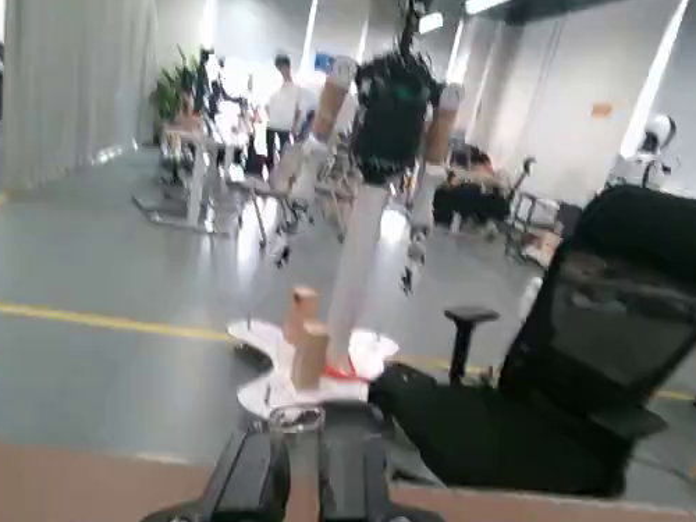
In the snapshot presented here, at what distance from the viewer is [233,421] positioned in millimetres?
2022

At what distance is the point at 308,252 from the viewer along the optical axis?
4543mm

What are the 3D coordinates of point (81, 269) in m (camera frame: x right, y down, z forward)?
(-1.564, 0.051, 3.129)

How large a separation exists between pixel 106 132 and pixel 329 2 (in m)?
3.05

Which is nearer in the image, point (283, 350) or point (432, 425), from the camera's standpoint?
point (432, 425)

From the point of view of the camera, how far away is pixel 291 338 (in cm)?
238.5

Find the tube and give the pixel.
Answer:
(295, 419)

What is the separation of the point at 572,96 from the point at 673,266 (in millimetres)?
5872

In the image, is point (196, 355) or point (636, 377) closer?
point (636, 377)

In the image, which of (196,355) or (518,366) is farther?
(196,355)

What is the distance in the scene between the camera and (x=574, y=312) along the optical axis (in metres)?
1.62

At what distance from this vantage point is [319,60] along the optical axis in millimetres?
6679

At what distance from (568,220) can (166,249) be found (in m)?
2.65

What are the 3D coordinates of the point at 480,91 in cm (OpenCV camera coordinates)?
(170.1, -216.9, 704.8)

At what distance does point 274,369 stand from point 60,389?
809 millimetres

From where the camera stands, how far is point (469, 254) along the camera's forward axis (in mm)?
6046

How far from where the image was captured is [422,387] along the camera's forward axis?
5.361 ft

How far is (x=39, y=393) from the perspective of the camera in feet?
6.32
